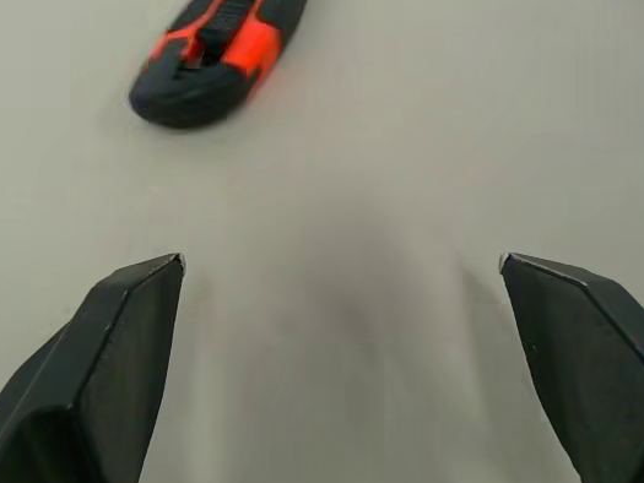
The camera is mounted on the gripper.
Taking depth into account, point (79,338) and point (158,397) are 2.5 centimeters apart.
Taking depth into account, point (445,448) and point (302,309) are 4.6 centimeters apart.
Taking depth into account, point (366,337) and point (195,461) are 4.9 centimeters apart.
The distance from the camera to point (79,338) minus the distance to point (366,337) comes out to -5.7 centimeters.
